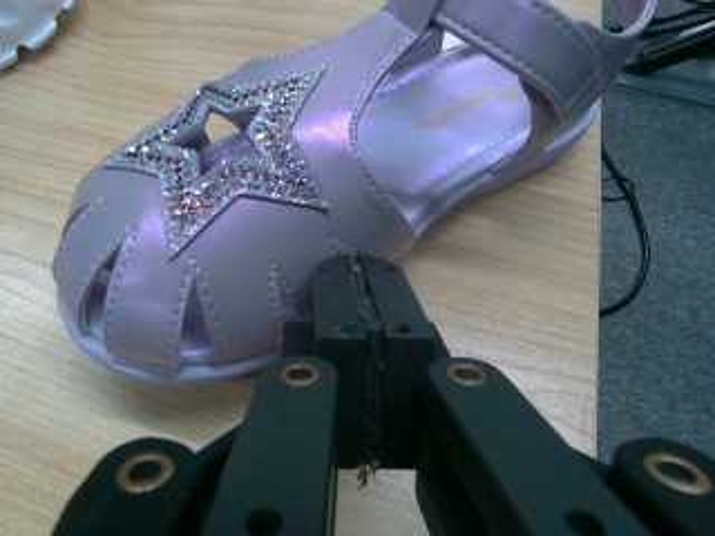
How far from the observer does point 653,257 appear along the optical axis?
3.040ft

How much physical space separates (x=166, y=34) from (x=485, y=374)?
18.5cm

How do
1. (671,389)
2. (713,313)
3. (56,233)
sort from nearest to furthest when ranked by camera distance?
(56,233) < (671,389) < (713,313)

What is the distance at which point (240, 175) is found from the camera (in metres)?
0.109

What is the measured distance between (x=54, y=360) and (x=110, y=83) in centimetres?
10.7

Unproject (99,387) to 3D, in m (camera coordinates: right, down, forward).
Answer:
(-0.066, 0.030, 0.117)

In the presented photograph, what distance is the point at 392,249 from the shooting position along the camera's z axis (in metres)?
0.110

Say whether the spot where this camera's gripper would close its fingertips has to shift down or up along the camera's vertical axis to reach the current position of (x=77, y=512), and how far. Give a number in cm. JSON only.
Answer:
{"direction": "down", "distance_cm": 1.7}

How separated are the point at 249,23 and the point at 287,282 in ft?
0.489

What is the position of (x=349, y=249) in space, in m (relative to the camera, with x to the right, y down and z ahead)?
(-0.002, -0.004, 0.100)

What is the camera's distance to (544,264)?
153mm

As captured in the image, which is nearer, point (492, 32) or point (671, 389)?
point (492, 32)

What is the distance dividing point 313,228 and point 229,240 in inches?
0.79

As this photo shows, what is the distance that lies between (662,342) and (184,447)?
0.948 metres

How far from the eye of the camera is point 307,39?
0.641 ft

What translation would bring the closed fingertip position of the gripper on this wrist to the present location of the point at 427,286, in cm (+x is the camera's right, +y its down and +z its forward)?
(2.2, -0.3, 3.0)

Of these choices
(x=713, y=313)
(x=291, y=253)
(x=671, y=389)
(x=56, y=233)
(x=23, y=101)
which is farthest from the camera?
(x=713, y=313)

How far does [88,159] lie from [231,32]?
0.082m

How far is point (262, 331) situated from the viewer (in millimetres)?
94

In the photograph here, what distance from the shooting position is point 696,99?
115.9 centimetres

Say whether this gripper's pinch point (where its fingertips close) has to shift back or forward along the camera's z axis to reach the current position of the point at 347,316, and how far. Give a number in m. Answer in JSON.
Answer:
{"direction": "back", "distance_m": 0.030}

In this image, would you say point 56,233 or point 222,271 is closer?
point 222,271

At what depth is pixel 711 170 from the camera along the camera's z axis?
1.052m

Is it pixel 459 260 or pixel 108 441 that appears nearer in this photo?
pixel 108 441

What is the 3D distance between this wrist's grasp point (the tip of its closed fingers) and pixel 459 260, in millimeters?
50

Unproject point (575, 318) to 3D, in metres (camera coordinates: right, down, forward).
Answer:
(0.062, 0.014, 0.145)

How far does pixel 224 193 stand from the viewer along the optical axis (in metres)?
0.107
